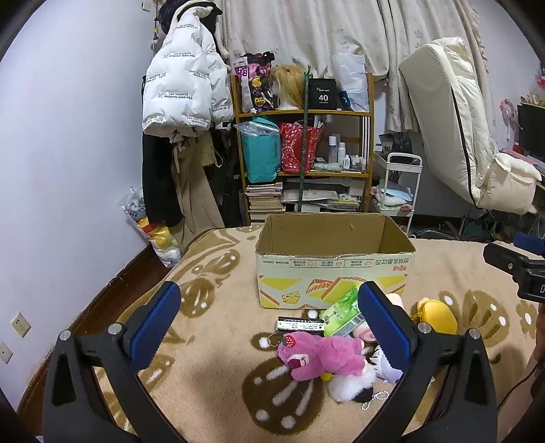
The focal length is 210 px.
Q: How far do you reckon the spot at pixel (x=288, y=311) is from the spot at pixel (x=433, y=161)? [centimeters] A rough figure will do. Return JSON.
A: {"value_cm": 109}
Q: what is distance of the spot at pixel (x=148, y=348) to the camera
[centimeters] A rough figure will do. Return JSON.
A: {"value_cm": 6}
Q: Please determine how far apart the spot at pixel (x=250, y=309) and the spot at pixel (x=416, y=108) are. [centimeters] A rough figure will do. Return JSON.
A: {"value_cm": 126}
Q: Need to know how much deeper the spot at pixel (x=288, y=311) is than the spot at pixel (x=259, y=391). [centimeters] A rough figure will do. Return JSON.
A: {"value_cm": 12}
